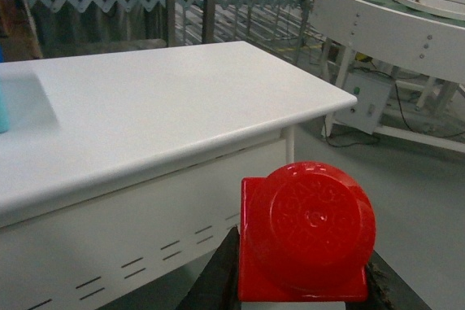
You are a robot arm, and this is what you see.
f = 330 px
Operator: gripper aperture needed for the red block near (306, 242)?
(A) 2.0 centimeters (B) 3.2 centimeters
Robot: B
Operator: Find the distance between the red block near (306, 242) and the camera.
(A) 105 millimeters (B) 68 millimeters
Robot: B
